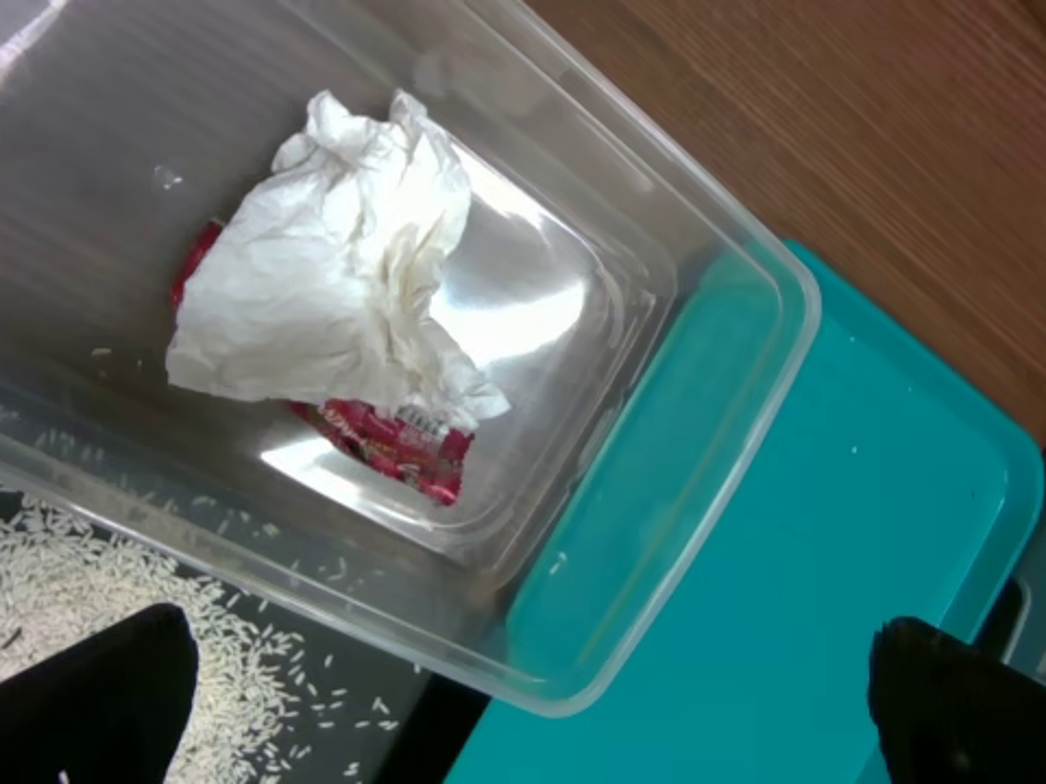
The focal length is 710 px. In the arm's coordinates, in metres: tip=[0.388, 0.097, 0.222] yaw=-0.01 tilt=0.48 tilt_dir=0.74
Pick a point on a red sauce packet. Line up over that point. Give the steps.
Red sauce packet: at (399, 445)
Where the gripper would land: (362, 419)
Gap right in the image ≈ 0.014 m
Gap up in the image ≈ -0.011 m
Image right, in the arm's axes = (cos(yaw), sin(yaw)) = (cos(-0.01), sin(-0.01)) = (1.000, -0.010)
Image up, in the arm's axes = (-sin(yaw), cos(yaw)) = (0.010, 1.000)
Move = gap right × image right + gap up × image up = 0.014 × (1.000, -0.010) + (-0.011) × (0.010, 1.000) = (0.014, -0.011) m
New position = tip + move = (0.388, 0.097) + (0.014, -0.011) = (0.402, 0.086) m
Length of the move = √(0.014² + (-0.011)²) = 0.018 m
Lined up before the move (within 0.02 m)? 0.018 < 0.02, so yes
